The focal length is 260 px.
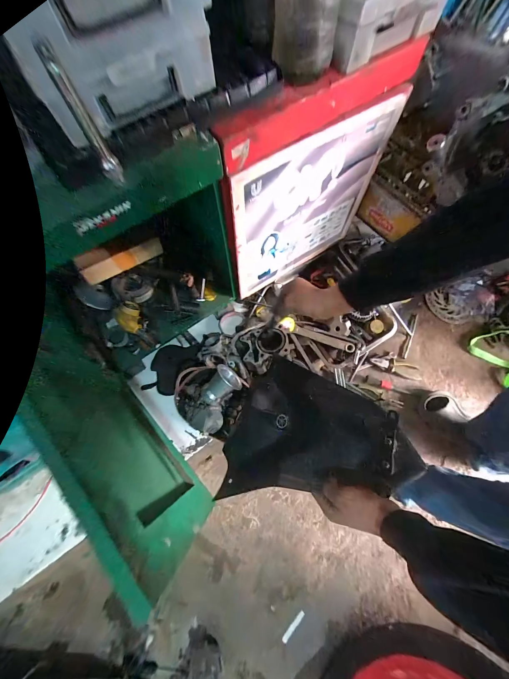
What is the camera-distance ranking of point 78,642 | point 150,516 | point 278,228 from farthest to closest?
point 78,642
point 278,228
point 150,516

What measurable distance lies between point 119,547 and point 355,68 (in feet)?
2.188

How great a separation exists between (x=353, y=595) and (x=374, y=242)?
101.8cm

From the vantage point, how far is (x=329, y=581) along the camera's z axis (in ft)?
2.313

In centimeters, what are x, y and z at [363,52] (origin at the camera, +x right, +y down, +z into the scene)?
(15.0, -39.6, 36.5)

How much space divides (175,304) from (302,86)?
0.520m

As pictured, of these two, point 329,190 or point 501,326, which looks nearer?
point 329,190

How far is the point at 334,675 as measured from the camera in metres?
0.617

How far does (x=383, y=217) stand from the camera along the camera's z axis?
0.697 metres

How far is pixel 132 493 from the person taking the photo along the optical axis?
35.3 cm

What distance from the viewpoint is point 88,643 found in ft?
2.206

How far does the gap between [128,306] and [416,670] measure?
3.345 feet

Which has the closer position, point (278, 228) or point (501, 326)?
point (278, 228)

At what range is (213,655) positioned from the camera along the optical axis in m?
0.641

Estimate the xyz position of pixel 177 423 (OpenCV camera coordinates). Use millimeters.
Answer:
(-214, 234, 732)

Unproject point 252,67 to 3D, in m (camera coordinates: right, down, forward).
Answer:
(-0.004, -0.440, 0.427)

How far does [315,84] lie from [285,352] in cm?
50.4

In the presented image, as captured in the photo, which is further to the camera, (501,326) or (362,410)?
(501,326)

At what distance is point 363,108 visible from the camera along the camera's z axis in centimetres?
45.0

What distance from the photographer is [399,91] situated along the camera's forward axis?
47.2 cm

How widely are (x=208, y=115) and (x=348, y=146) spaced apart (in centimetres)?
29.9

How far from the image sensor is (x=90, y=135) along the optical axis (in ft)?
0.890

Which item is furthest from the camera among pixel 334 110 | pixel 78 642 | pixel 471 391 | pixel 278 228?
pixel 471 391
